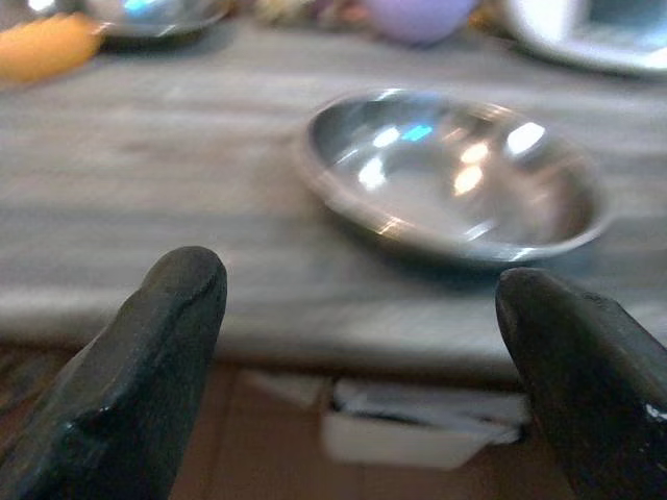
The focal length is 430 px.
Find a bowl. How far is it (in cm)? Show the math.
Pixel: (449, 177)
Edges: (293, 154), (609, 207)
Size in pixels = sqrt((609 - 293)^2 + (207 - 154)^2) = 320 px
Physical size ≈ 16.8 cm
Distance from the camera = focal length * physical size / size in pixels = 430 * 16.8 / 320 = 22.6 cm
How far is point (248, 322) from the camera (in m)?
0.160
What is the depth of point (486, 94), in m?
0.381
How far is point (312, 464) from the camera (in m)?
0.826
